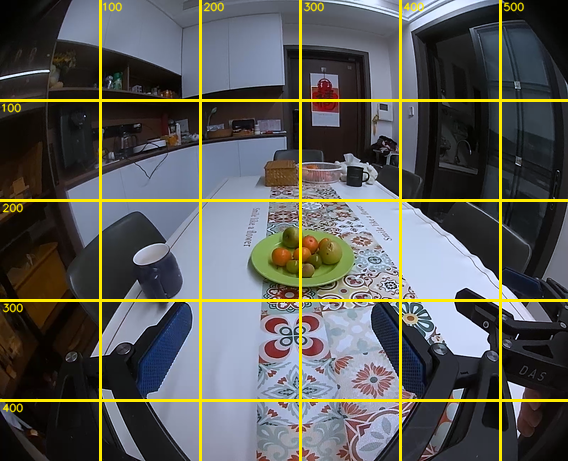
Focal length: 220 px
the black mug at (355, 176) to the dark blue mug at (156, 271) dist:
95.7 cm.
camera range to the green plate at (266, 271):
41.2 cm.
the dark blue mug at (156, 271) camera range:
33.2 cm.
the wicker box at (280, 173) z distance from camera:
101.4 cm.
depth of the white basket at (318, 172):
104.2 cm.
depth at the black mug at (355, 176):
99.8 cm.
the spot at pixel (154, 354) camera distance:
6.8 cm.
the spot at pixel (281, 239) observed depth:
52.8 cm.
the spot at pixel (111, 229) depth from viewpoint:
44.3 cm.
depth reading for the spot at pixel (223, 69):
152.7 cm.
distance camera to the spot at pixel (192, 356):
26.2 cm.
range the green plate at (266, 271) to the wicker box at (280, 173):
71.5 cm.
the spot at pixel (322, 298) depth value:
36.6 cm.
